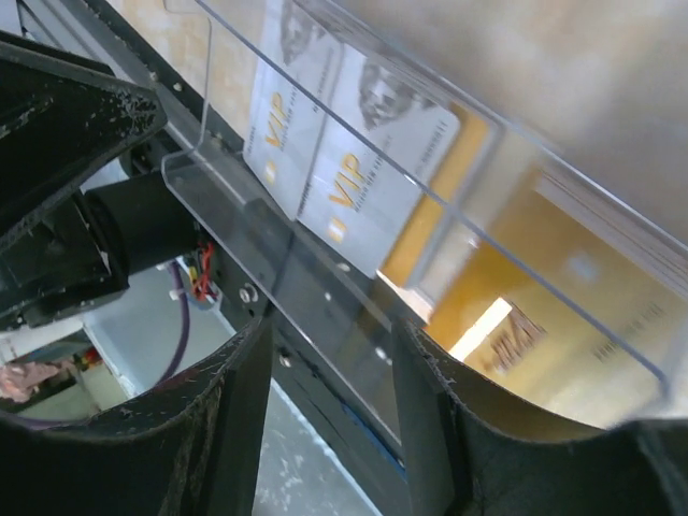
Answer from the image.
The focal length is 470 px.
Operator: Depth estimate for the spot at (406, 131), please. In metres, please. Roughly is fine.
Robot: 0.17 metres
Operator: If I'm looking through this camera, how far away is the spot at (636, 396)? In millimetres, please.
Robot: 142 millimetres
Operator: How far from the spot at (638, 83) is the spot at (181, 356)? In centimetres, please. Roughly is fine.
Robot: 34 centimetres
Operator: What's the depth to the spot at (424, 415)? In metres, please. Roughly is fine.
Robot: 0.10 metres
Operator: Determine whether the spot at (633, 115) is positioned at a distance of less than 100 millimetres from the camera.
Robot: Nope
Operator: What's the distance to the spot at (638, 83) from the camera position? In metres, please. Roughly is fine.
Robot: 0.13 metres
